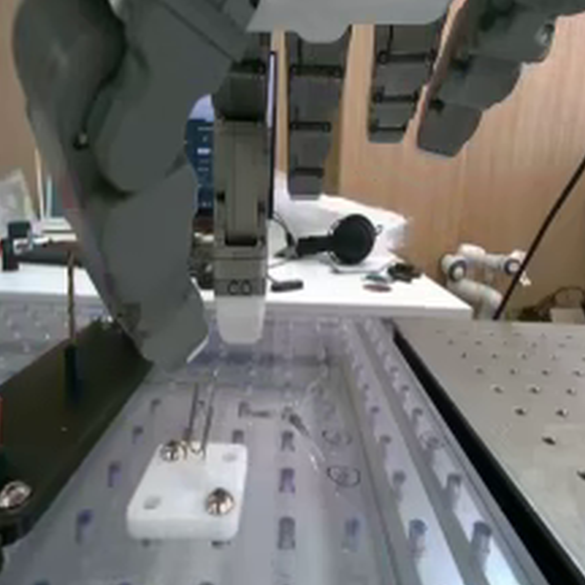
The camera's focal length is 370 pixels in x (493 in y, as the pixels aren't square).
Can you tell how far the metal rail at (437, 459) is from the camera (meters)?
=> 0.175
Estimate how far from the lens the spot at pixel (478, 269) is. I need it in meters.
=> 2.559
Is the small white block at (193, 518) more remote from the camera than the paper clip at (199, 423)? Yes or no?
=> no
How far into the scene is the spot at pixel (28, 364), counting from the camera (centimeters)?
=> 24.8
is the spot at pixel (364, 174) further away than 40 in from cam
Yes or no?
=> yes
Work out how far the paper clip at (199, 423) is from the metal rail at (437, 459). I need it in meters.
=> 0.120
